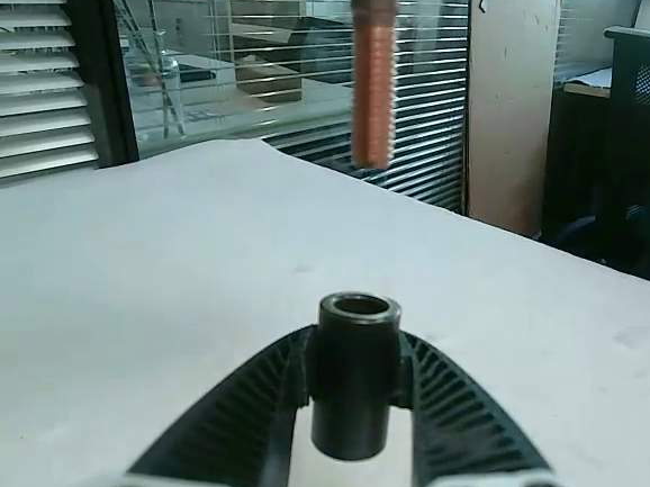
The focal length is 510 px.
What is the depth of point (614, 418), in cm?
29.2
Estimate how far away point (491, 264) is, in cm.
45.0
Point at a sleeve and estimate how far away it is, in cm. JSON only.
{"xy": [357, 372], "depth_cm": 12.2}
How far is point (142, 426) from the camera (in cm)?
27.3
